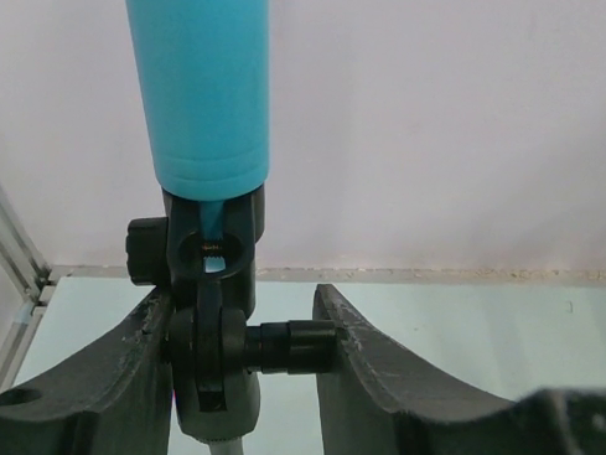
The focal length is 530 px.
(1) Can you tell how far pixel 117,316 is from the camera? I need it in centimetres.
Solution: 54.3
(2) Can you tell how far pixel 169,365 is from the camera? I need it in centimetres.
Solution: 10.9
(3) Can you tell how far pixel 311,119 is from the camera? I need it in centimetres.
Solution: 45.3
